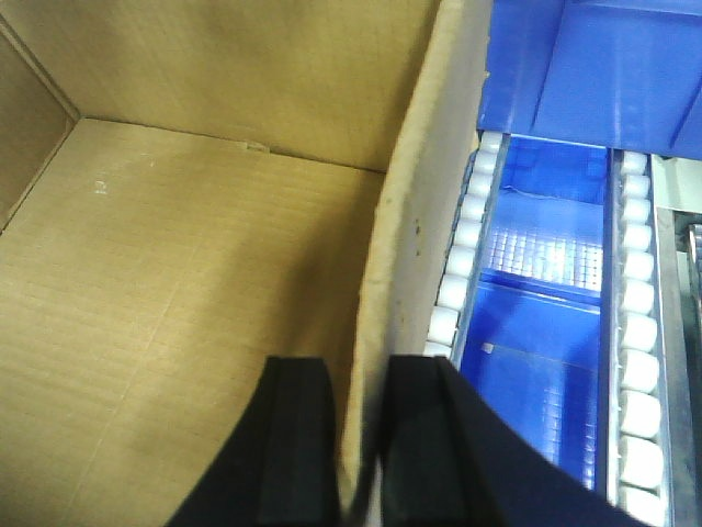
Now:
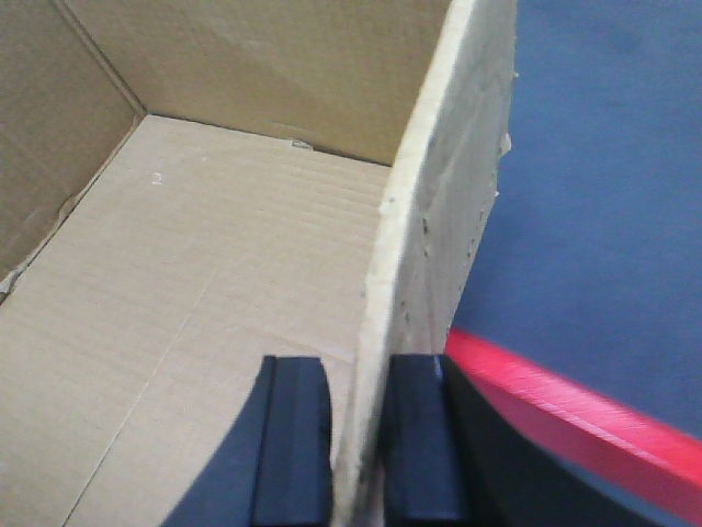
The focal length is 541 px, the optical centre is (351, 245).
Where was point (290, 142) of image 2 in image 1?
[244, 144]
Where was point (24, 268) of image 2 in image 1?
out of view
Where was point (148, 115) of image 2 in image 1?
[82, 119]
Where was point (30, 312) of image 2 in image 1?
out of view
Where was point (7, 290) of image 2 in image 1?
out of view
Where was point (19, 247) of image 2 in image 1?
out of view
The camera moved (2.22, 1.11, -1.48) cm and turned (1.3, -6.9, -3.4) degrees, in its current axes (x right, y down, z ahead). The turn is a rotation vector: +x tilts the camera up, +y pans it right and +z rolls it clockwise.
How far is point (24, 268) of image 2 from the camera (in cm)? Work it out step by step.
Same point in image 1: out of view, so can't triangulate
Depth ≈ 36.8 cm
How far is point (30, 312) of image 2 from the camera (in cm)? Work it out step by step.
Same point in image 1: out of view, so can't triangulate
Depth ≈ 34.7 cm
